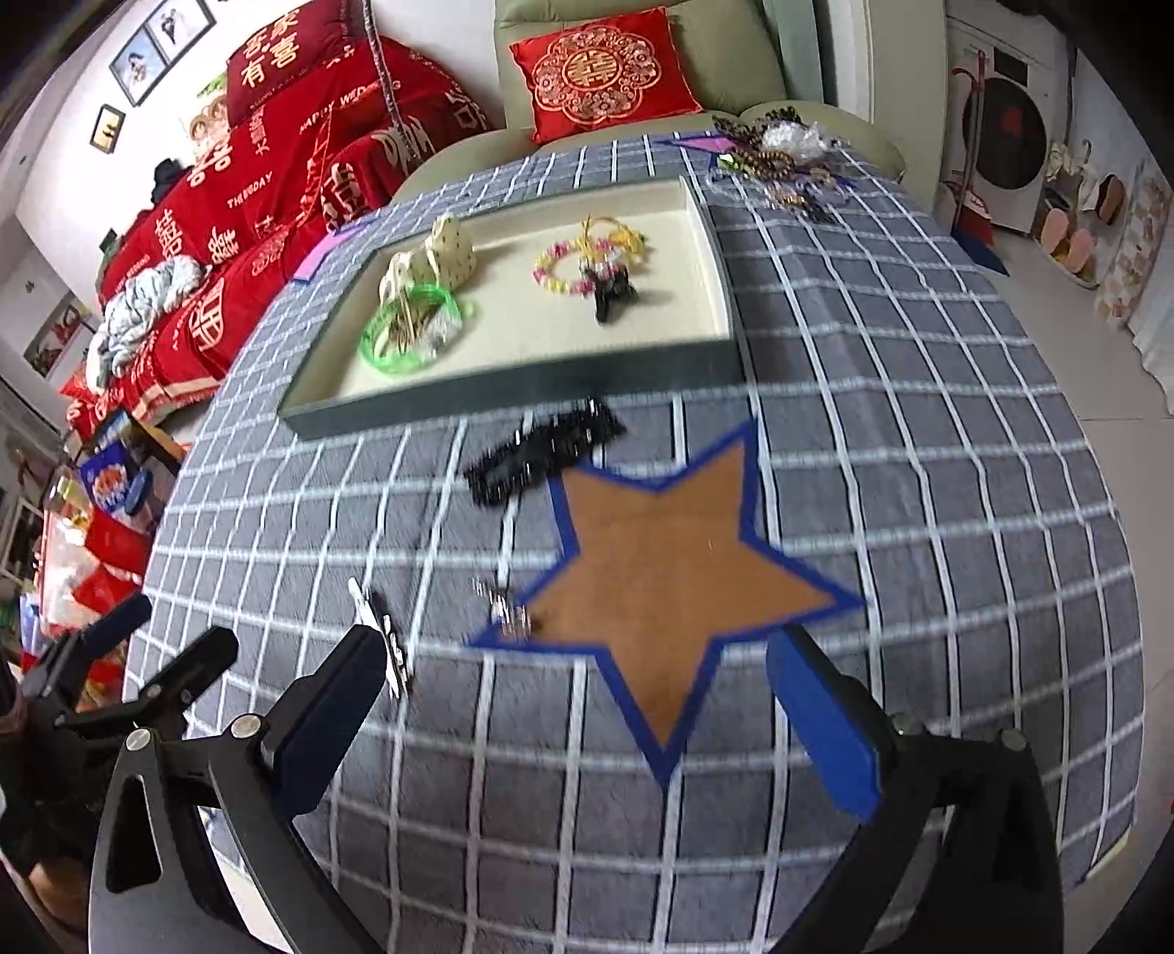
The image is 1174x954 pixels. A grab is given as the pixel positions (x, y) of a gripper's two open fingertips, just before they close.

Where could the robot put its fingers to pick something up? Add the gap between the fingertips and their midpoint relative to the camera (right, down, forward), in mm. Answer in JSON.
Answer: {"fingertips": [[526, 274], [635, 273]], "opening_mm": 84, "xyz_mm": [2, -159, 285]}

